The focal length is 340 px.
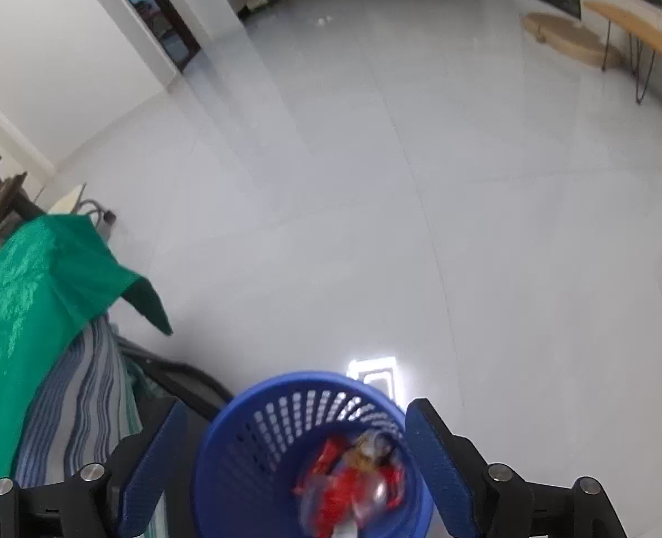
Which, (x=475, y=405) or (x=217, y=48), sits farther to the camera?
(x=217, y=48)

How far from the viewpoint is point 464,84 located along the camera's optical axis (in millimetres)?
998

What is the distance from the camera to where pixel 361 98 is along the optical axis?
1.095m

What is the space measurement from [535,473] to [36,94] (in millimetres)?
3302

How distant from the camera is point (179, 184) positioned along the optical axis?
3.685 ft

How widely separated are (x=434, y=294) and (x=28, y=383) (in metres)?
0.594

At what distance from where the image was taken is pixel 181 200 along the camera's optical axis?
1055 millimetres

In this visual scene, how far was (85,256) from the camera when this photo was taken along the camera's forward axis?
10.95 inches

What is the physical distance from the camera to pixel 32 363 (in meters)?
0.172

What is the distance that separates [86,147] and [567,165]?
2.961 metres

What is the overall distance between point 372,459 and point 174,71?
9.210ft

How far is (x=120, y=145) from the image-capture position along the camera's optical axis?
171.6 centimetres

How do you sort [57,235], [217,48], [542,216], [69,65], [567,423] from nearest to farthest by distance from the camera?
[57,235], [567,423], [542,216], [69,65], [217,48]

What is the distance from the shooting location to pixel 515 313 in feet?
1.747

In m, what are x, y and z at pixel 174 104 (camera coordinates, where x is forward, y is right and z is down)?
(1.784, -0.919, -1.046)

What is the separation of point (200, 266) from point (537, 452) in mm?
826

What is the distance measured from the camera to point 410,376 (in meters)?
0.527

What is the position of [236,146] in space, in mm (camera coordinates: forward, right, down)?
(1140, -322, -445)

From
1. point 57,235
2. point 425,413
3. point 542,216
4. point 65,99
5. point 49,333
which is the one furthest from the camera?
point 65,99

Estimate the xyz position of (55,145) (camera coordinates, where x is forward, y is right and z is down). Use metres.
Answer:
(2.080, -2.257, -1.154)

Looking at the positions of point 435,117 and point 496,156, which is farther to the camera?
point 435,117

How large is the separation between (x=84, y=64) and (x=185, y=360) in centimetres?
237.6

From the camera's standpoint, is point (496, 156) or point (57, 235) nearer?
point (57, 235)
